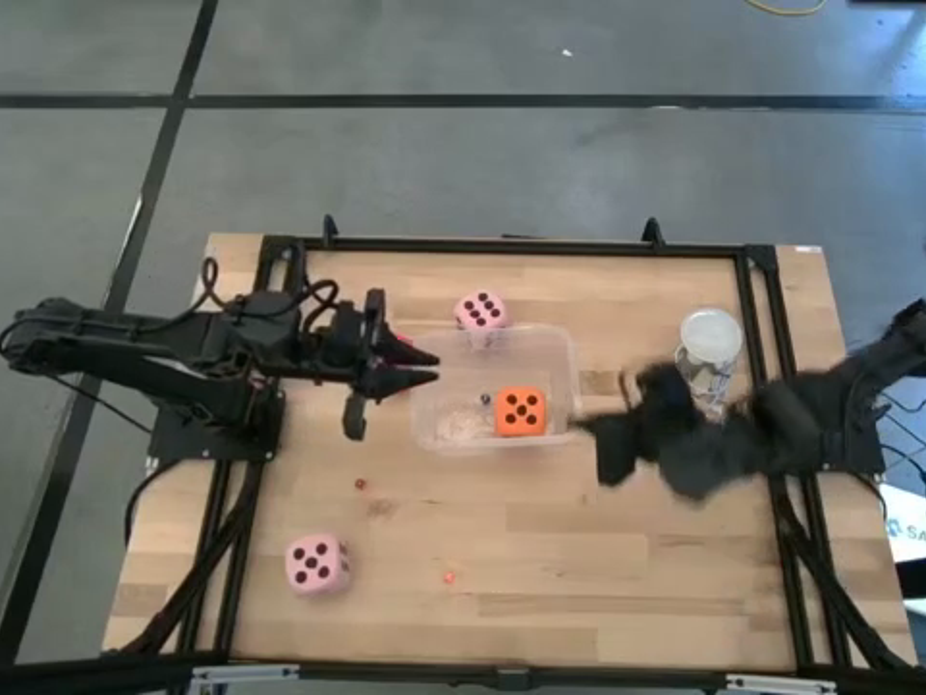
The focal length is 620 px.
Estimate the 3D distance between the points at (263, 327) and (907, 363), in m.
0.648
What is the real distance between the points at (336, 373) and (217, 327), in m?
0.145
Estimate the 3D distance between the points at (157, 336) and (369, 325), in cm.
23.7
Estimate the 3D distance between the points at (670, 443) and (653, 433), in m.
0.022
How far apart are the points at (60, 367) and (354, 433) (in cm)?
39.4
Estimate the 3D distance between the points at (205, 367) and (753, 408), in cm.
58.9
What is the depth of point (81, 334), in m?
0.692
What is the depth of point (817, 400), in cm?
58.8
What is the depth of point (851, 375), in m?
0.606
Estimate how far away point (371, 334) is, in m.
0.742
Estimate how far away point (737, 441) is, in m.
0.572
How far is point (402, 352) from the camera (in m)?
0.738
